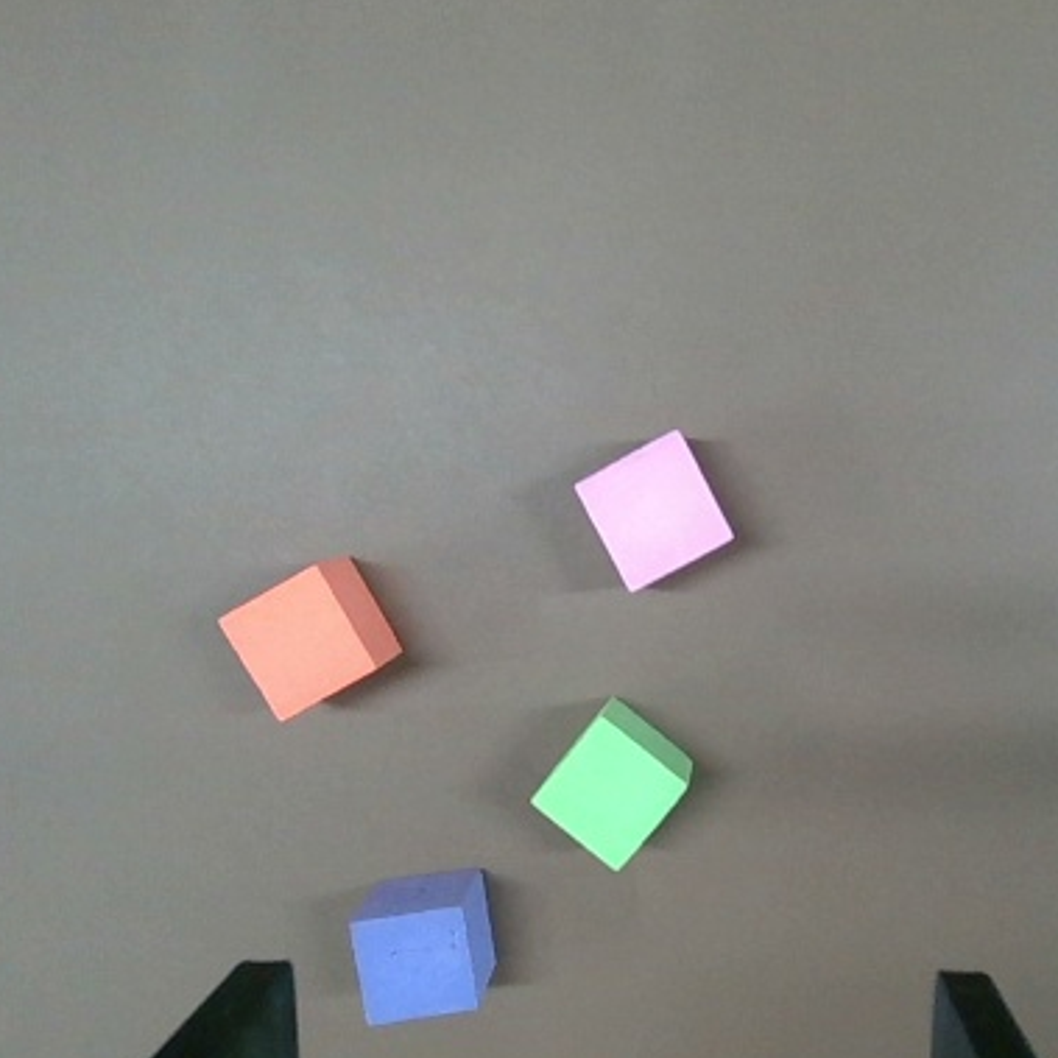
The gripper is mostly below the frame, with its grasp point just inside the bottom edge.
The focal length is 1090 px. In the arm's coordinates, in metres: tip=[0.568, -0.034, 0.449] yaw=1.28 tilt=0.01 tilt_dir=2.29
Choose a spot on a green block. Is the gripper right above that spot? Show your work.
Green block: at (623, 774)
Where the gripper would land: (663, 662)
Offset right in the image ≈ -0.021 m
Offset up in the image ≈ -0.051 m
Image right, in the arm's axes = (cos(yaw), sin(yaw)) = (cos(1.28), sin(1.28)) = (0.287, 0.958)
Image up, in the arm's axes = (-sin(yaw), cos(yaw)) = (-0.958, 0.287)
Move = offset right × image right + offset up × image up = -0.021 × (0.287, 0.958) + (-0.051) × (-0.958, 0.287) = (0.043, -0.035) m
Target = tip + move = (0.568, -0.034) + (0.043, -0.035) = (0.611, -0.069) m
Length of the move = √(0.043² + (-0.035)²) = 0.055 m
Lined up (within 0.02 m)? 0.055 ≥ 0.02, so no
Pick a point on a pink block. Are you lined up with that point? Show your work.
Pink block: at (654, 509)
Where the gripper would land: (663, 662)
Offset right in the image ≈ -0.002 m
Offset up in the image ≈ 0.086 m
Image right, in the arm's axes = (cos(yaw), sin(yaw)) = (cos(1.28), sin(1.28)) = (0.287, 0.958)
Image up, in the arm's axes = (-sin(yaw), cos(yaw)) = (-0.958, 0.287)
Move = offset right × image right + offset up × image up = -0.002 × (0.287, 0.958) + 0.086 × (-0.958, 0.287) = (-0.083, 0.023) m
Target = tip + move = (0.568, -0.034) + (-0.083, 0.023) = (0.485, -0.011) m
Length of the move = √((-0.083)² + 0.023²) = 0.086 m
Lined up (within 0.02 m)? 0.086 ≥ 0.02, so no
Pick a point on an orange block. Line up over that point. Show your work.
Orange block: at (314, 635)
Where the gripper would land: (663, 662)
Offset right in the image ≈ -0.179 m
Offset up in the image ≈ 0.026 m
Image right, in the arm's axes = (cos(yaw), sin(yaw)) = (cos(1.28), sin(1.28)) = (0.287, 0.958)
Image up, in the arm's axes = (-sin(yaw), cos(yaw)) = (-0.958, 0.287)
Move = offset right × image right + offset up × image up = -0.179 × (0.287, 0.958) + 0.026 × (-0.958, 0.287) = (-0.076, -0.164) m
Target = tip + move = (0.568, -0.034) + (-0.076, -0.164) = (0.492, -0.198) m
Length of the move = √((-0.076)² + (-0.164)²) = 0.181 m
Lined up before the move (within 0.02 m)? 0.181 ≥ 0.02, so no
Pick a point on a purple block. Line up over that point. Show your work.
Purple block: at (425, 947)
Where the gripper would land: (663, 662)
Offset right in the image ≈ -0.130 m
Offset up in the image ≈ -0.144 m
Image right, in the arm's axes = (cos(yaw), sin(yaw)) = (cos(1.28), sin(1.28)) = (0.287, 0.958)
Image up, in the arm's axes = (-sin(yaw), cos(yaw)) = (-0.958, 0.287)
Move = offset right × image right + offset up × image up = -0.130 × (0.287, 0.958) + (-0.144) × (-0.958, 0.287) = (0.101, -0.166) m
Target = tip + move = (0.568, -0.034) + (0.101, -0.166) = (0.669, -0.200) m
Length of the move = √(0.101² + (-0.166)²) = 0.194 m
Lined up before the move (within 0.02 m)? 0.194 ≥ 0.02, so no
